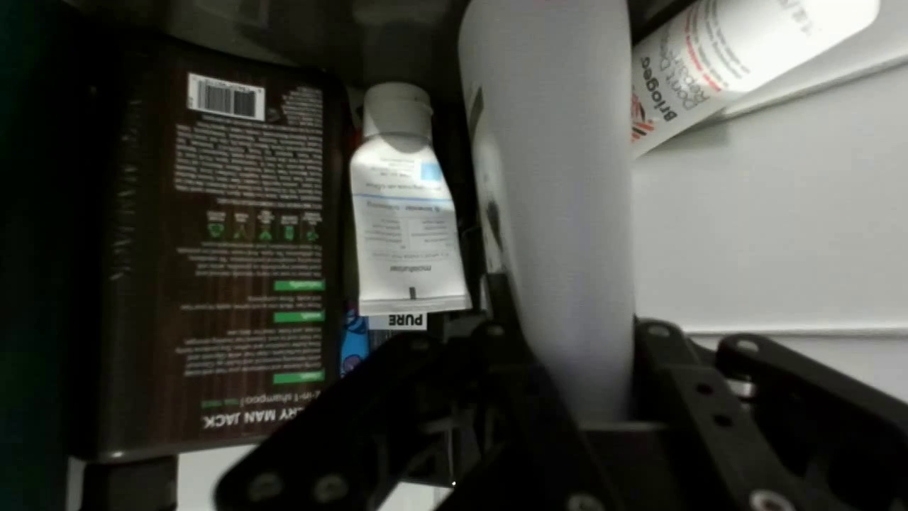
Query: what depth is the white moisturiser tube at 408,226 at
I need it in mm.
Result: 209 mm
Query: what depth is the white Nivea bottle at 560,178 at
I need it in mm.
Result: 121 mm
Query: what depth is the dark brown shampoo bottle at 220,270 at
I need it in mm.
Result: 173 mm
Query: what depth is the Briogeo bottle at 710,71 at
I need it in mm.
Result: 152 mm
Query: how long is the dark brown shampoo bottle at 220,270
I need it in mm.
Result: 133 mm
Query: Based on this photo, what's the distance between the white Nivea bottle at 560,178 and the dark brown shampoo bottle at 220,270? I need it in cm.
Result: 12 cm
